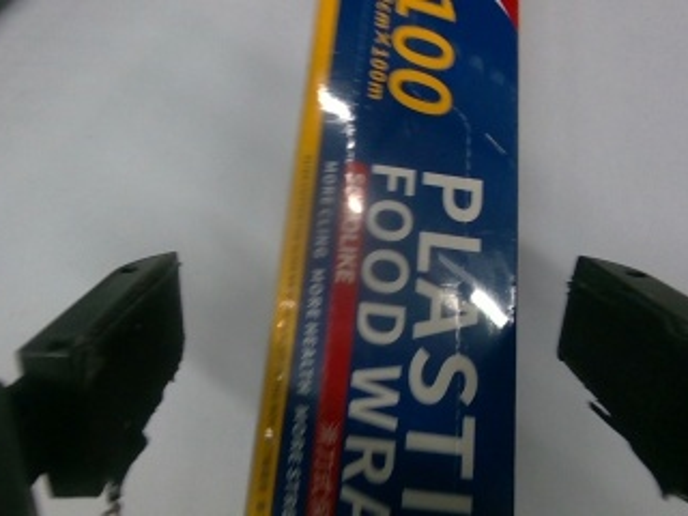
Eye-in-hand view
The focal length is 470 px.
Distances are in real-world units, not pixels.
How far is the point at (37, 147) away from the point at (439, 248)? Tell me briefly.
The distance is about 0.15 meters.
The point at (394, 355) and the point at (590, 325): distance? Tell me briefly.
About 0.04 meters.
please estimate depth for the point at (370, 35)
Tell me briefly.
The point at (370, 35) sits about 0.11 meters away.
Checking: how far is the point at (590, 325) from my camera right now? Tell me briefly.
0.09 meters, roughly.
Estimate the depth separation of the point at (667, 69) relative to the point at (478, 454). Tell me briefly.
Around 0.08 meters, I think.
